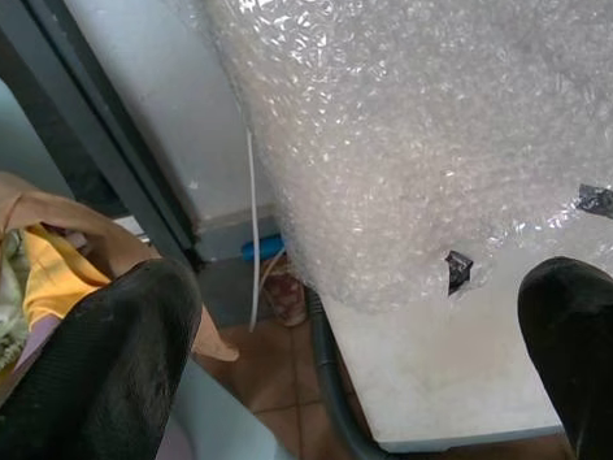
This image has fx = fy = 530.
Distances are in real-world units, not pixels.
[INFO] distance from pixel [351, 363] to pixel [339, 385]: 0.330 meters
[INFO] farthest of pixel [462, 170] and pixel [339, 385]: pixel [339, 385]
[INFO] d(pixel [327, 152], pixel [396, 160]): 0.040 meters
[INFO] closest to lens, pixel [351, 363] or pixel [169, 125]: pixel [351, 363]
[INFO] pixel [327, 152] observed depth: 0.308 meters
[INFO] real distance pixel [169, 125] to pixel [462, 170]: 0.729 meters
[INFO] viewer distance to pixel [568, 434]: 0.083 meters
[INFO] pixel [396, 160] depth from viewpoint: 0.303 meters
